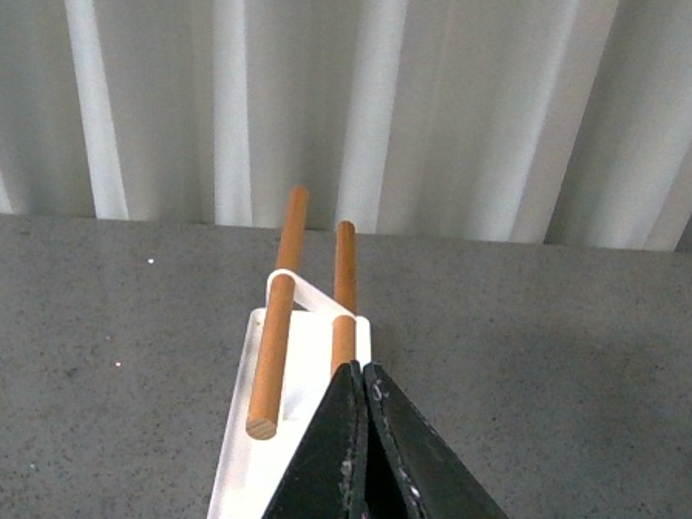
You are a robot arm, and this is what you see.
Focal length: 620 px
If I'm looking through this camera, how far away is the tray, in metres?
0.394 m.
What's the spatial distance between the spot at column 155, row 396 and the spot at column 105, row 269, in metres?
0.195 m.
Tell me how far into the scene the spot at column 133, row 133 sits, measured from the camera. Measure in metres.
0.634 m.
